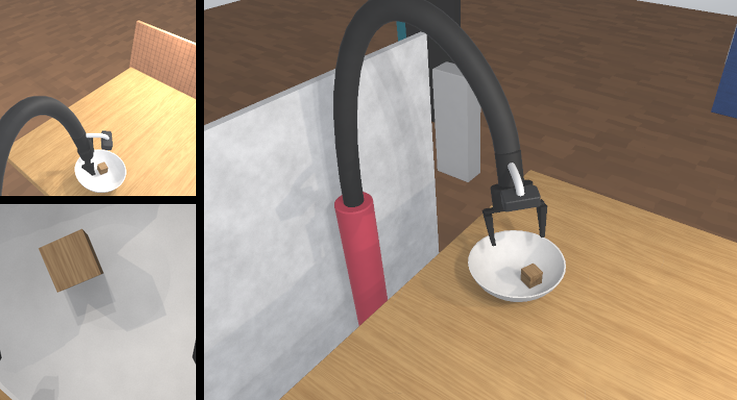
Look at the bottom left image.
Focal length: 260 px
the bowl @ x=156, y=289 or the cube @ x=70, y=260 nearer to camera Closer: the cube
What's the distance to the spot at x=7, y=257 from the camera position? Roughly 17.3 cm.
Does the gap between the lens and the spot at x=22, y=230 exceed 10 cm? Answer yes or no. Yes
Based on this photo, what's the distance between the bowl @ x=156, y=289 and the cube @ x=70, y=260? Close to 6.8 cm.
depth of the spot at x=108, y=340 Estimated at 19.5 cm.
How far into the scene is the spot at x=101, y=387, counting from the camera? Somewhere near 17.9 cm.
How far off is the spot at x=115, y=347 from whoever took this picture? About 19.5 cm.
